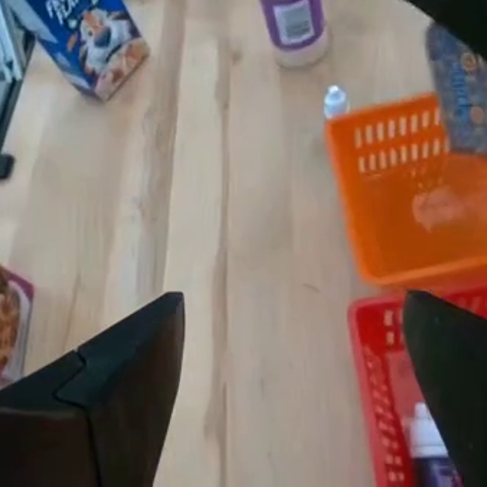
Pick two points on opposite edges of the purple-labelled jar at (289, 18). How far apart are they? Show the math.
Actual span ≈ 4.6 cm
Edge pixels: (265, 27), (323, 8)
Span in the image = √((323 − 265)² + (27 − 8)²) = 61 px
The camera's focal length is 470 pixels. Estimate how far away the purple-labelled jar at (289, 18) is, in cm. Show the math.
Distance = focal length × actual span ÷ span in the image = 470 × 4.6 ÷ 61 = 35.4 cm
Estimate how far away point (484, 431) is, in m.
0.08
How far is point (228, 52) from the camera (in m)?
0.43
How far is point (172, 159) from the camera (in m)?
0.39
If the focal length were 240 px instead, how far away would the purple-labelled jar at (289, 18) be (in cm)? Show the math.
Distance = focal length × actual span ÷ span in the image = 240 × 4.6 ÷ 61 = 18.1 cm
